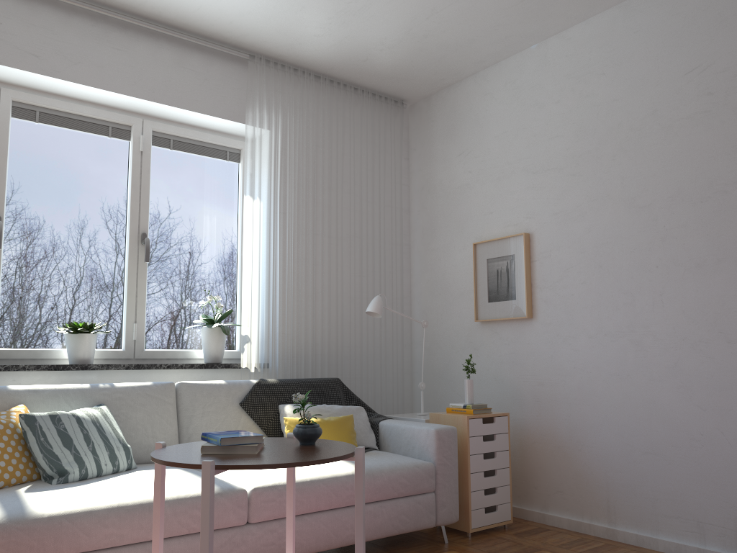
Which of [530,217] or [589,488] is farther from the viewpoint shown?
[530,217]

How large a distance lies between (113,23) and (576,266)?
297 centimetres

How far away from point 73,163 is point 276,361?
5.38ft

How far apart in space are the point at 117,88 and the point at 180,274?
3.72 ft

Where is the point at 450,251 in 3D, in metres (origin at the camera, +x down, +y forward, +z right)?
(-0.25, 4.48, 0.57)

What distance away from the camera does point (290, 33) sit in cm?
385

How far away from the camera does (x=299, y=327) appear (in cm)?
407

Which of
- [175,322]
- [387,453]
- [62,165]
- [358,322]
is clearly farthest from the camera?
[358,322]

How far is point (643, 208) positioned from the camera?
132 inches

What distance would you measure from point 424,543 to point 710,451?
57.6 inches

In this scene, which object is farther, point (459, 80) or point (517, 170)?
point (459, 80)

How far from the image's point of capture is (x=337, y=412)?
3553mm

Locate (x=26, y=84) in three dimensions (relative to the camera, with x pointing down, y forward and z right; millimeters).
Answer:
(-1102, 3464, -1858)

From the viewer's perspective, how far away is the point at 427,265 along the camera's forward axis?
15.3ft

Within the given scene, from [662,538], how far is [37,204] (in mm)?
3708

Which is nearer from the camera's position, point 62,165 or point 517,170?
point 62,165

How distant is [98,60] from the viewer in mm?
3535

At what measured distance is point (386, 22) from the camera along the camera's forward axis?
373 cm

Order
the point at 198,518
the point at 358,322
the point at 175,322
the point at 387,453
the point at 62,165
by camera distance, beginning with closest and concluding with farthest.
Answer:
the point at 198,518, the point at 387,453, the point at 62,165, the point at 175,322, the point at 358,322

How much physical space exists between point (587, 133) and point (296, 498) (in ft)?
8.36

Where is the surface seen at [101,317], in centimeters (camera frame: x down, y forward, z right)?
(17, 366, -153)

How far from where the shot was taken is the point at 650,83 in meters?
3.37

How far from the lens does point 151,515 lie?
7.76 feet
